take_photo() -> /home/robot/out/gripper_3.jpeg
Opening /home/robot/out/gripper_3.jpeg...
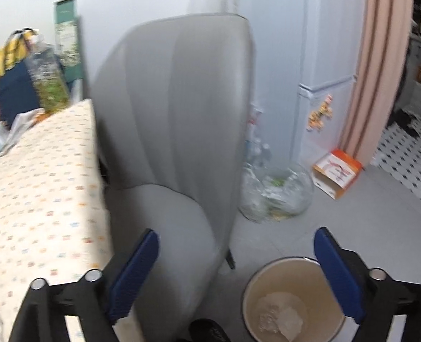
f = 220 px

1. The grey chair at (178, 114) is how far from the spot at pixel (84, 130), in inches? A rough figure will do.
8 in
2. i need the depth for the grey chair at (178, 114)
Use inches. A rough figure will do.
19 in
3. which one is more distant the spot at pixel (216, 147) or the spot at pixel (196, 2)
the spot at pixel (196, 2)
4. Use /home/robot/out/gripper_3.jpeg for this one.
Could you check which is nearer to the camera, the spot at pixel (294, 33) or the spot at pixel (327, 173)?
the spot at pixel (294, 33)
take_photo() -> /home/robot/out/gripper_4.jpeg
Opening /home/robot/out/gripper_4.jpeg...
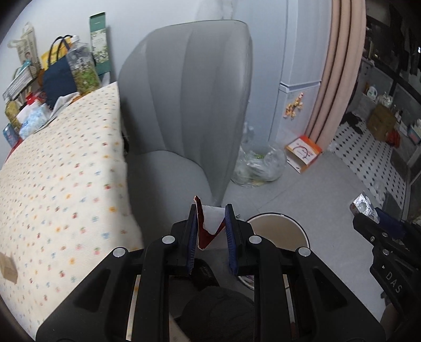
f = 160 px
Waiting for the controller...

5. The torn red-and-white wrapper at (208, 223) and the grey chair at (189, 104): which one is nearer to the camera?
the torn red-and-white wrapper
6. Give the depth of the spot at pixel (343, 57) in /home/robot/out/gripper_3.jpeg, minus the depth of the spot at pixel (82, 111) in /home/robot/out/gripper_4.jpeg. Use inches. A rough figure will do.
17 in
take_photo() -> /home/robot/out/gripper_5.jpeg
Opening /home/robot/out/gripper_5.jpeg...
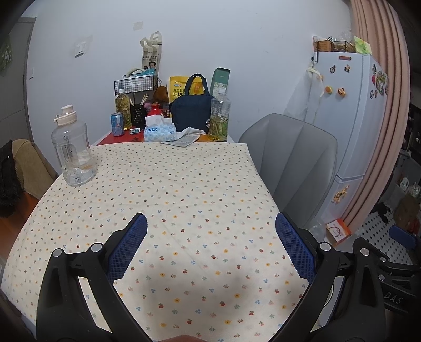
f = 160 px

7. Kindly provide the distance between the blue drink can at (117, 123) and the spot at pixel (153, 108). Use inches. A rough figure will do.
8 in
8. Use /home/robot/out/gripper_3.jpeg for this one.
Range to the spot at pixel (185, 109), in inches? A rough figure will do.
18 in
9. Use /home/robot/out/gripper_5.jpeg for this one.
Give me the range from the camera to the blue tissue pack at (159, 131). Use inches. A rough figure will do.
25 in
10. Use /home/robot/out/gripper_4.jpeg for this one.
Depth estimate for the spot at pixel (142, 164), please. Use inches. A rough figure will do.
23 in
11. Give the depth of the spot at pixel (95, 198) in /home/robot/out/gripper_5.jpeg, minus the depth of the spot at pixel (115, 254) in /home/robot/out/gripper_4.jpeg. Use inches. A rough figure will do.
11 in
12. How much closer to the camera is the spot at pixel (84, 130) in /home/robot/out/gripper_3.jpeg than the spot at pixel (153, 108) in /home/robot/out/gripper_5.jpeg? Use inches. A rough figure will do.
13 in
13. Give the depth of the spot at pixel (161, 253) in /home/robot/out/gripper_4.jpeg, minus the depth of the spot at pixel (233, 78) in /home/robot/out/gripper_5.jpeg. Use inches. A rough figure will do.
-35 in
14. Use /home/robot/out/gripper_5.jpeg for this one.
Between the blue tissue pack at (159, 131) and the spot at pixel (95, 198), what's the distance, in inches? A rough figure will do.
15 in
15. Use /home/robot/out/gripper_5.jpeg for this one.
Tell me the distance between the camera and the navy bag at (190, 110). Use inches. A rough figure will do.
28 in
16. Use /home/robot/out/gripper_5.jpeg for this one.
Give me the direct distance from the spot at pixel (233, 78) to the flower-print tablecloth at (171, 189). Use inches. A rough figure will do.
35 in
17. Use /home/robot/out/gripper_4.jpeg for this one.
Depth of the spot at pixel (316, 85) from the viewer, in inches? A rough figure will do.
32 in
